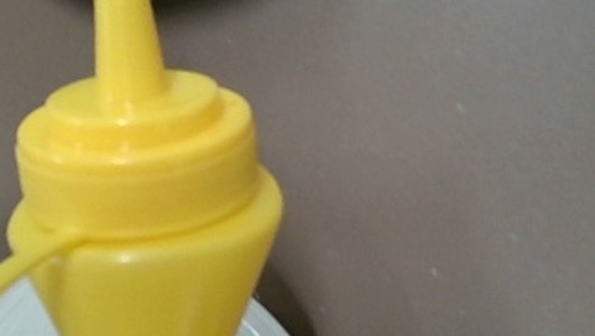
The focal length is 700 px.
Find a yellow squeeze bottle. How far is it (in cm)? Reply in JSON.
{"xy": [137, 159], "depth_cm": 10.1}
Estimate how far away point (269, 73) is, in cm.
29.3
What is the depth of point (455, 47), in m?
0.270
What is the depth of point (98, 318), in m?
0.108
